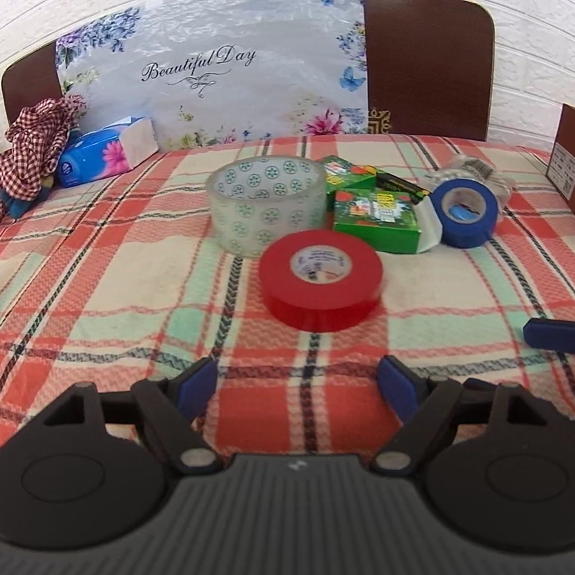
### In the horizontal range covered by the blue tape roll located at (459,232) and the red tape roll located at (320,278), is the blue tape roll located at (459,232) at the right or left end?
right

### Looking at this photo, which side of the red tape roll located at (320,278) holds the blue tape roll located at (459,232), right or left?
right

